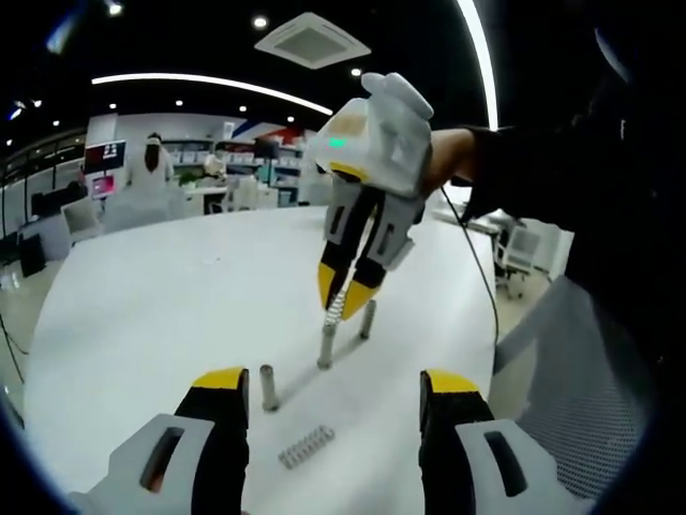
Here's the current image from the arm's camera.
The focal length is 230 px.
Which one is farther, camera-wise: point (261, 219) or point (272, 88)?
Point (272, 88)
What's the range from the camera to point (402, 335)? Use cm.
32.3 centimeters
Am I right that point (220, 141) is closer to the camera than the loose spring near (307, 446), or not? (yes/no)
No
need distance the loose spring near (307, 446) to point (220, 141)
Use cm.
507.2 centimeters
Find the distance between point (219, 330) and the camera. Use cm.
27.3 centimeters
